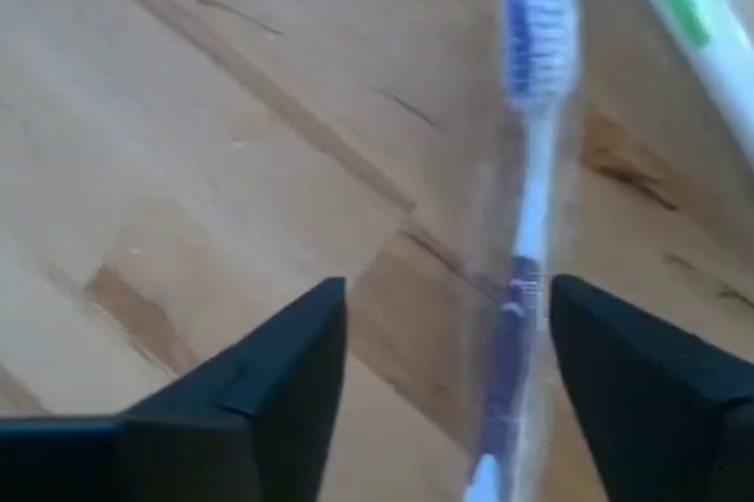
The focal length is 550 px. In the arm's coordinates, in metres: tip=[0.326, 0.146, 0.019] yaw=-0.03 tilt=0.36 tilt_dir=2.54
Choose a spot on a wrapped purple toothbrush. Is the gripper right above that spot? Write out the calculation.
Wrapped purple toothbrush: at (532, 219)
Where the gripper would land: (481, 259)
Error right in the image ≈ 0.012 m
Error up in the image ≈ 0.010 m
Image right, in the arm's axes = (cos(yaw), sin(yaw)) = (cos(-0.03), sin(-0.03)) = (1.000, -0.030)
Image up, in the arm's axes = (-sin(yaw), cos(yaw)) = (0.030, 1.000)
Move = error right × image right + error up × image up = 0.012 × (1.000, -0.030) + 0.010 × (0.030, 1.000) = (0.012, 0.010) m
New position = tip + move = (0.326, 0.146) + (0.012, 0.010) = (0.338, 0.156) m
Length of the move = √(0.012² + 0.010²) = 0.016 m
Lined up (within 0.02 m)? 0.016 < 0.02, so yes
